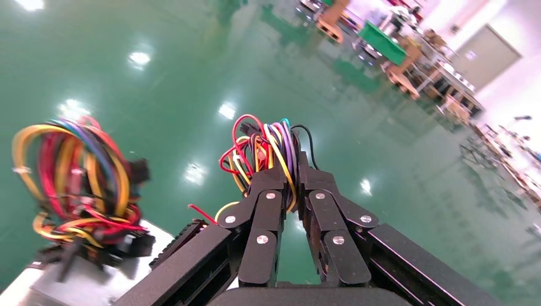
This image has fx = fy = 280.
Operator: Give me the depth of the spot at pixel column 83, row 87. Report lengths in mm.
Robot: The depth is 1559 mm.
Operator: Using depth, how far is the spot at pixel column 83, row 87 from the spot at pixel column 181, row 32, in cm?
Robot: It comes to 111.5 cm.
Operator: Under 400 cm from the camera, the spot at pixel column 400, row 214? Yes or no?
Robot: yes
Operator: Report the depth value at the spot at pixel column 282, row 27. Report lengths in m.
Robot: Approximately 3.704 m.
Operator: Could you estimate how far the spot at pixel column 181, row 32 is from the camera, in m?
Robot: The camera is 2.397 m from the spot at pixel column 181, row 32.
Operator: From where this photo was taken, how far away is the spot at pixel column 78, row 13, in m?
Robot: I'd estimate 1.904 m.
